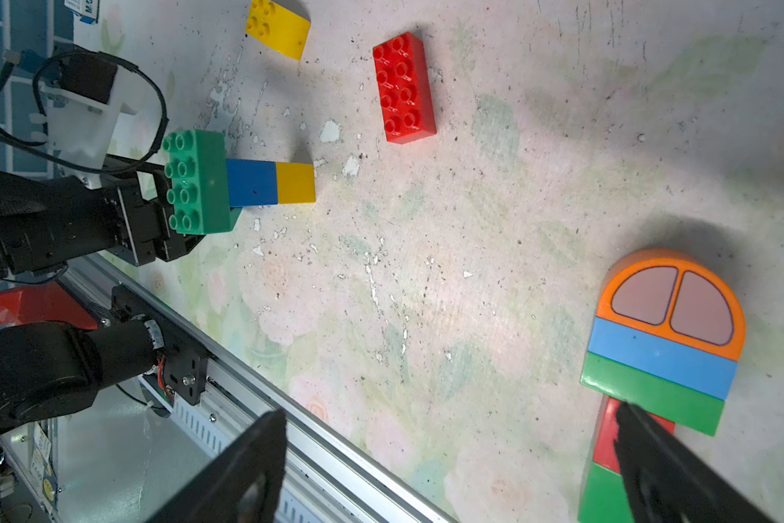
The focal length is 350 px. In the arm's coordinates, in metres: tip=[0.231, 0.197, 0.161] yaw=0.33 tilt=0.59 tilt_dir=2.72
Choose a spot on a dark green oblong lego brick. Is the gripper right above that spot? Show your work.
Dark green oblong lego brick: pixel (598, 489)
Going straight down, the gripper lands at: (546, 290)
Gap right in the picture ≈ 0.037 m
Gap up in the picture ≈ -0.094 m
Picture right, in the arm's axes = (cos(yaw), sin(yaw)) = (cos(0.33), sin(0.33)) = (0.946, 0.324)
Picture up, in the arm's axes = (-sin(yaw), cos(yaw)) = (-0.324, 0.946)
Move = gap right * picture right + gap up * picture up = 0.037 * (0.946, 0.324) + (-0.094) * (-0.324, 0.946) = (0.065, -0.077) m
New position = tip + move = (0.231, 0.197) + (0.065, -0.077) = (0.296, 0.120) m
Distance to move = sqrt(0.065^2 + (-0.077)^2) = 0.101 m
Lined up (within 0.02 m)? 0.101 >= 0.02, so no
